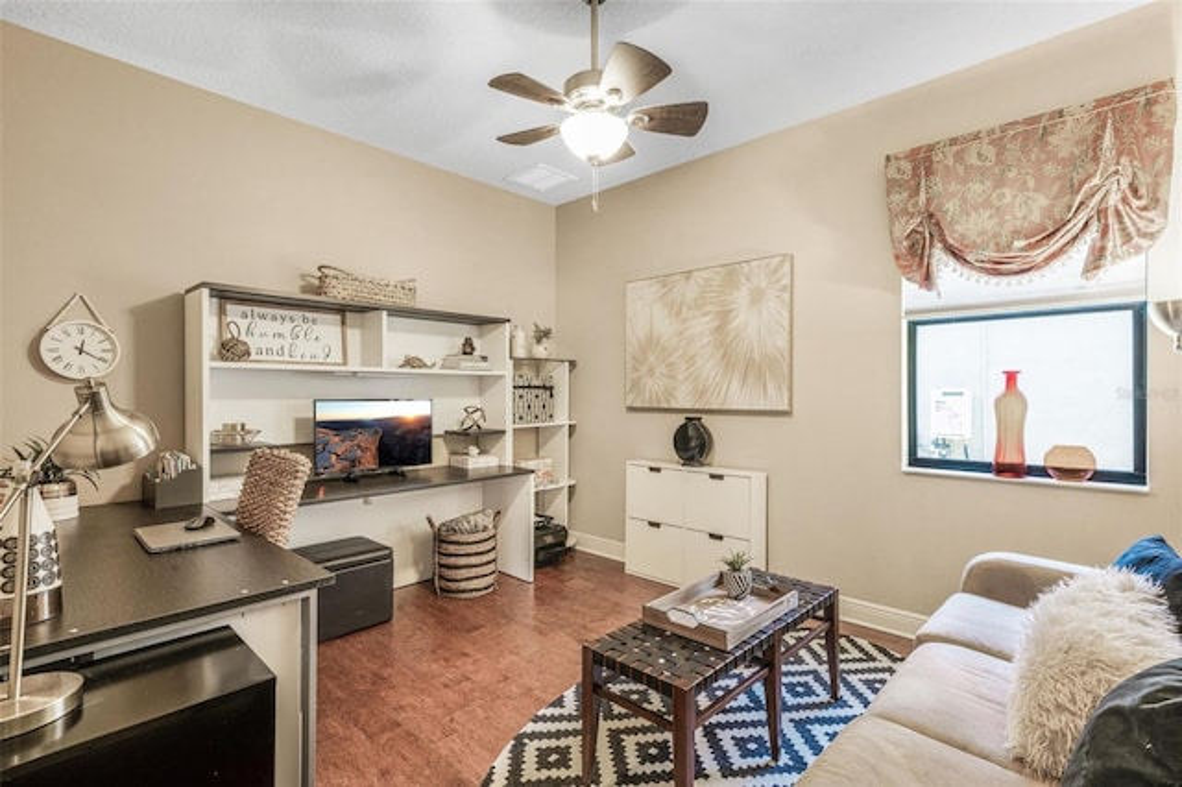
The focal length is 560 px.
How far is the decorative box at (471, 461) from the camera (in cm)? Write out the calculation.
Edge pixels: (449, 461), (499, 461)
Actual size: about 34.2 cm
Apparent size = 499 - 449 = 50 px
Depth = focal length * actual size / apparent size = 560 * 34.2 / 50 = 383.0 cm
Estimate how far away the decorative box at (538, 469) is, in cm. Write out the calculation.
Edge pixels: (516, 465), (553, 465)
Actual size: about 28.5 cm
Apparent size = 553 - 516 = 37 px
Depth = focal length * actual size / apparent size = 560 * 28.5 / 37 = 431.4 cm
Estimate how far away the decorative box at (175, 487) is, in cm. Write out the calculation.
Edge pixels: (141, 491), (202, 486)
Actual size: about 28.4 cm
Apparent size = sqrt((202 - 141)^2 + (491 - 486)^2) = 61 px
Depth = focal length * actual size / apparent size = 560 * 28.4 / 61 = 260.7 cm
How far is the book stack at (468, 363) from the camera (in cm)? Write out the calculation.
Edge pixels: (441, 362), (490, 363)
Actual size: about 33.0 cm
Apparent size = sqrt((490 - 441)^2 + (363 - 362)^2) = 49 px
Depth = focal length * actual size / apparent size = 560 * 33.0 / 49 = 377.1 cm
